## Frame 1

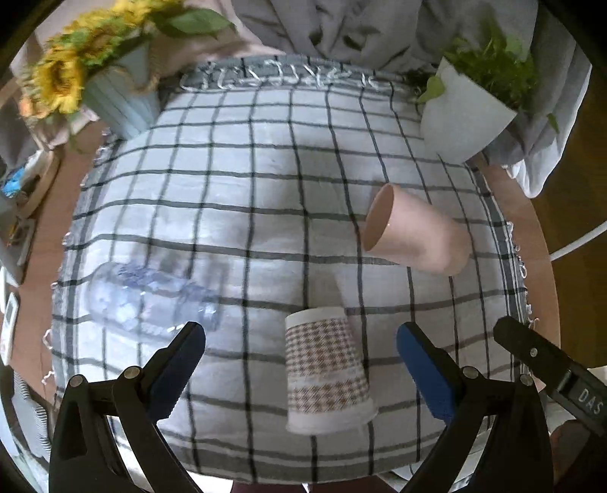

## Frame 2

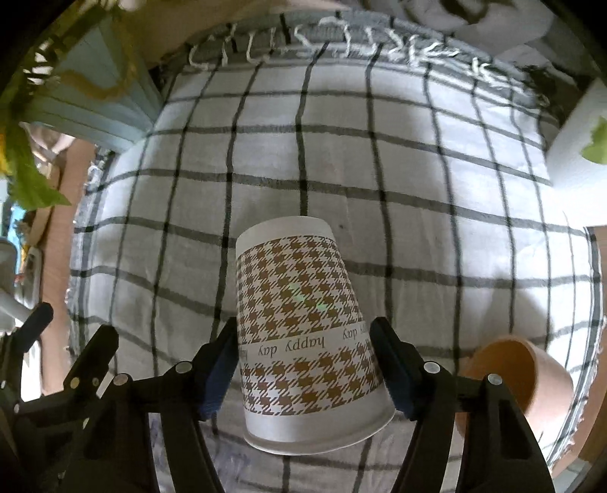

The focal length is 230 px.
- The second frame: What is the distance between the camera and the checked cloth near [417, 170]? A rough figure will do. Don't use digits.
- sixteen centimetres
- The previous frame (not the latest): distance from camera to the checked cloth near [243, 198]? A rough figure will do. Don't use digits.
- twenty-six centimetres
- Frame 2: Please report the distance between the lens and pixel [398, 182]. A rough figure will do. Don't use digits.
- sixteen centimetres
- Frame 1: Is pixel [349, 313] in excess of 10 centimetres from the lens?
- yes
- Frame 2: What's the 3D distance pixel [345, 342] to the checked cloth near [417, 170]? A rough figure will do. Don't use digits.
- fifteen centimetres
